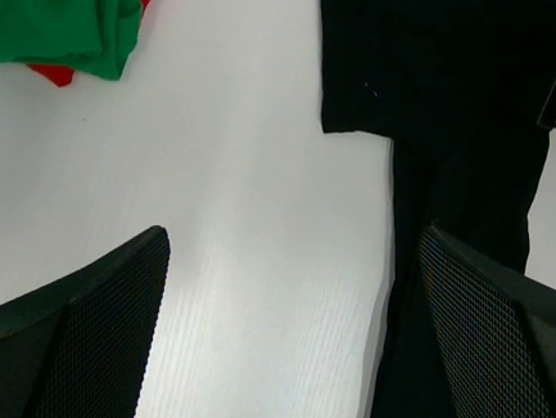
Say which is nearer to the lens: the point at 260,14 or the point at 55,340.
The point at 55,340.
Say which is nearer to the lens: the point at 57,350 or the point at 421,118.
The point at 57,350.
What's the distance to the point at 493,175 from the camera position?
473 mm.
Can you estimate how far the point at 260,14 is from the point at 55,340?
394 mm.
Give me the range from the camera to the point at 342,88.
442 mm.
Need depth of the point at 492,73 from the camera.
471 mm.
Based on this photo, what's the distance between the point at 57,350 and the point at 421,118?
420 mm.
